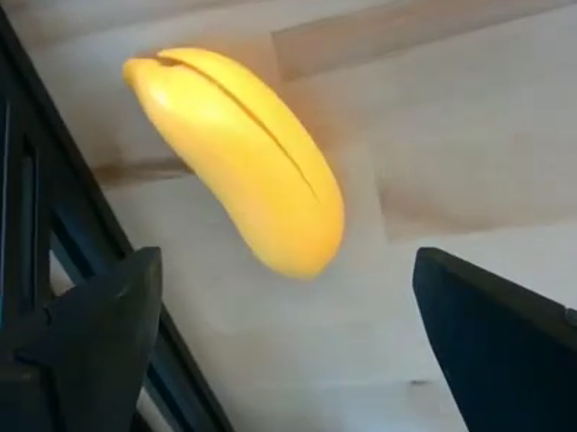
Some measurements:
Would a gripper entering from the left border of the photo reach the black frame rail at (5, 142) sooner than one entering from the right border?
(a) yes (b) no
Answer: (a) yes
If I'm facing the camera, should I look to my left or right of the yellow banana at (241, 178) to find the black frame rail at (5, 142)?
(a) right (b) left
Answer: (a) right
